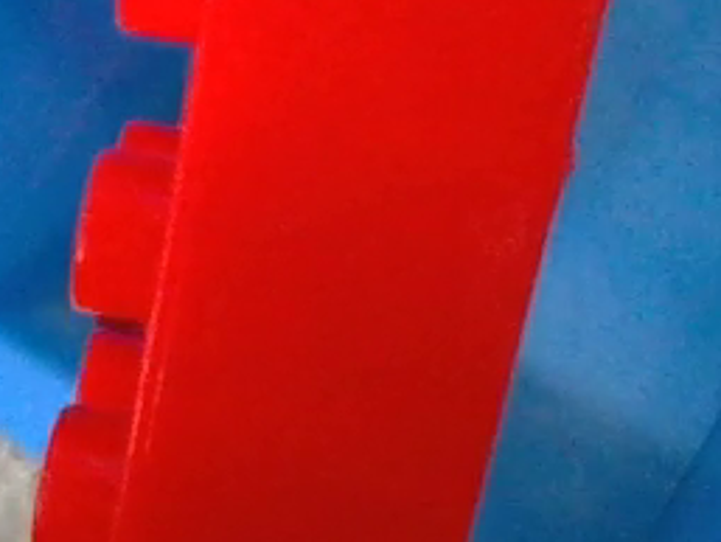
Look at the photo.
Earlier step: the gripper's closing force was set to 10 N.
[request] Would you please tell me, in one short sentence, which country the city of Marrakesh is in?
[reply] Marrakesh is in Morocco.
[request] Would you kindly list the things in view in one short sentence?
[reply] There is a red toy brick with studs, smooth blue surfaces around it, and a small greyish patch at the lower left.
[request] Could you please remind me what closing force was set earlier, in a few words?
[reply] It was 10 N.
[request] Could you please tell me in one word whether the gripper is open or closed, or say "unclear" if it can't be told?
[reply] Unclear.
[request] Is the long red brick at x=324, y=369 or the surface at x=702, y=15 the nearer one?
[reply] long red brick at x=324, y=369
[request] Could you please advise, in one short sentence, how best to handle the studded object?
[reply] Grip it firmly by its flat, smooth sides and keep the fingers clear of the studs.
